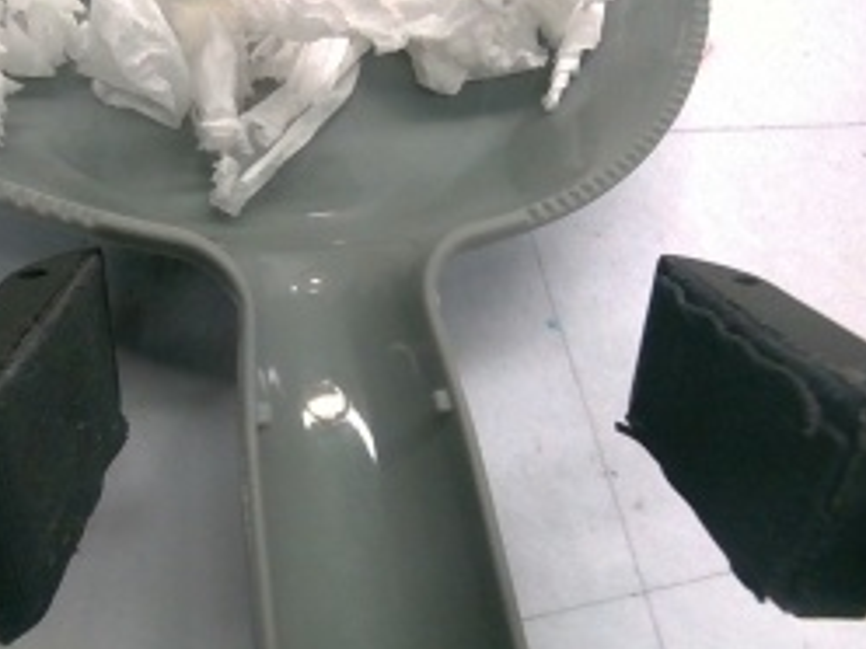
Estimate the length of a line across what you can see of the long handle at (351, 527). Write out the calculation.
Actual span: about 2.7 cm
Edge pixels: (251, 538), (491, 512)
Span in pixels = sqrt((491 - 251)^2 + (538 - 512)^2) = 241 px
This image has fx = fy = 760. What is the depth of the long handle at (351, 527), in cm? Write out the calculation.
Depth = focal length * actual span / span in pixels = 760 * 2.7 / 241 = 8.5 cm
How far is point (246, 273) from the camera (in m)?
0.10
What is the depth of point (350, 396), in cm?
9.7
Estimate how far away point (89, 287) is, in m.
0.09
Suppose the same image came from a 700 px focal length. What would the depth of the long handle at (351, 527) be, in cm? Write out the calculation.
Depth = focal length * actual span / span in pixels = 700 * 2.7 / 241 = 7.8 cm
